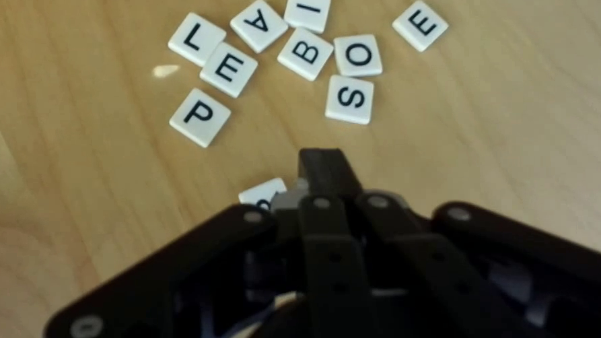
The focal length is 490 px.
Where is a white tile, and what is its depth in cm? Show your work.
Pixel: (418, 25)
Opposite edges: (405, 11), (434, 40)
Apparent span = sqrt((434 - 405)^2 + (40 - 11)^2) = 41 px
Actual span: about 1.8 cm
Distance = focal length * actual span / apparent span = 490 * 1.8 / 41 = 21.5 cm
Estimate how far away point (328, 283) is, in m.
0.090
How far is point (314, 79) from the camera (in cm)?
21.3
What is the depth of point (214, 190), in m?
0.198
